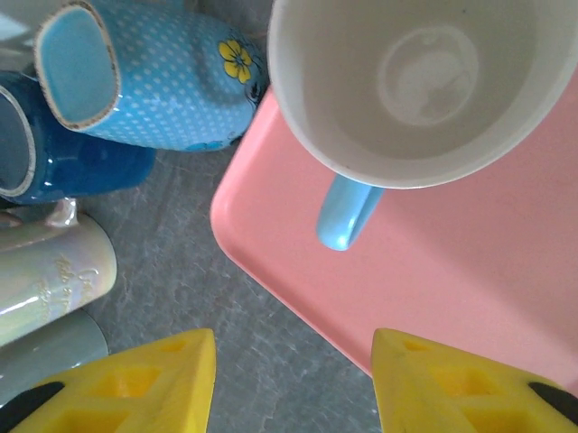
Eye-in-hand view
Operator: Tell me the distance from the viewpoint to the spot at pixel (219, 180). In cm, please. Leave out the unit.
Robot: 26.1
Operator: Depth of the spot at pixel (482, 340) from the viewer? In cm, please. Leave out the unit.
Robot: 20.8
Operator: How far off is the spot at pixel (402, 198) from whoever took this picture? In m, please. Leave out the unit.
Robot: 0.208
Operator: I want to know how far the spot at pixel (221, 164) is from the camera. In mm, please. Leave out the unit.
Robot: 257
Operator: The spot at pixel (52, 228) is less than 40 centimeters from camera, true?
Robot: Yep
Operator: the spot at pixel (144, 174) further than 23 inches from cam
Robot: Nope
